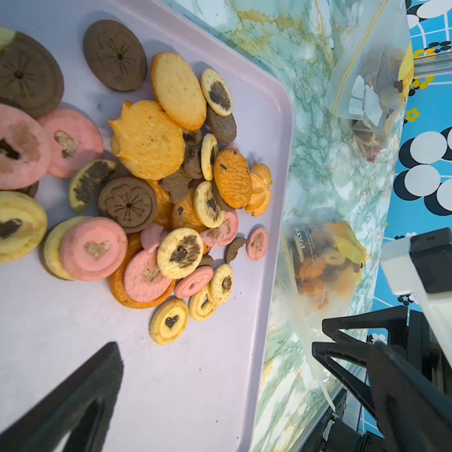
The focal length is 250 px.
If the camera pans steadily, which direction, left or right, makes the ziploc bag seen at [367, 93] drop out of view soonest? Left.
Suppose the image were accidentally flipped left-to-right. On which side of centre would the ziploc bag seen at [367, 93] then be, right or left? Left.
